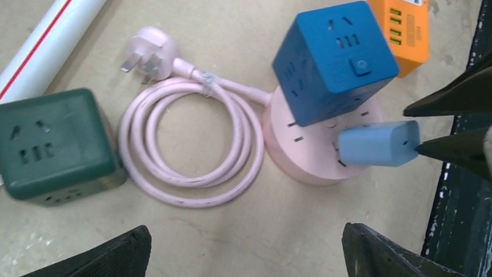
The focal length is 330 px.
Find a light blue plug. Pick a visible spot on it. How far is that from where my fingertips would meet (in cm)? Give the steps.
Where the fingertips would meet: at (251, 230), depth ≈ 14.8 cm
Light blue plug: at (378, 144), depth ≈ 21.5 cm
Forward = object depth - fingertip depth = 21.5 - 14.8 = 6.7 cm
Right of the fingertips ≈ 8.0 cm
Down from the fingertips ≈ -4.6 cm
Straight-line distance = √(forward² + right² + down²) = √(6.7² + 8.0² + (-4.6)²) = 11.4 cm
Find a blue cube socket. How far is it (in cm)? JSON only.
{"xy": [334, 62], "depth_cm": 20.6}
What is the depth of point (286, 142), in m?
0.25
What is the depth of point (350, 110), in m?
0.26
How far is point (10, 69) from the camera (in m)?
0.21
